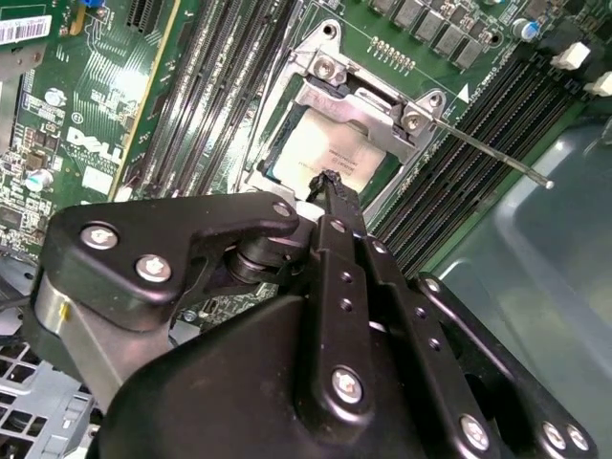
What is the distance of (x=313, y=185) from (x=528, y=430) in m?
0.116

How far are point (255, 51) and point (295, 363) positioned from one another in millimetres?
132

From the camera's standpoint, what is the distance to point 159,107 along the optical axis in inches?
6.35

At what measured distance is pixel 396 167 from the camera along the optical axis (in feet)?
0.611

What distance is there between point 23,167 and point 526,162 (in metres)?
0.251

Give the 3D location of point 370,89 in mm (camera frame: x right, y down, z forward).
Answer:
(29, -60, 164)

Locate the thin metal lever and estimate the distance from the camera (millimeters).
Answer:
(497,158), 182 millimeters

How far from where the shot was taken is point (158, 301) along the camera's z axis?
0.227 ft

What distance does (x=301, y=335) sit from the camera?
0.080m

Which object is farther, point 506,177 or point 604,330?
point 506,177

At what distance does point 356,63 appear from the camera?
0.162m

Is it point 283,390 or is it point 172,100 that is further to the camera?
point 172,100

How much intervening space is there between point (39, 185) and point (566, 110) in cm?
25.2

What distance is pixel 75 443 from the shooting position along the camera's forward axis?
22.1cm

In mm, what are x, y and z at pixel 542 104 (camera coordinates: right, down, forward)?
(108, -55, 170)

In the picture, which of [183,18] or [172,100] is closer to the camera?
[183,18]

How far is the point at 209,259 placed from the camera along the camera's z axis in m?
0.101

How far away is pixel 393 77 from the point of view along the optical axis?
0.166 metres
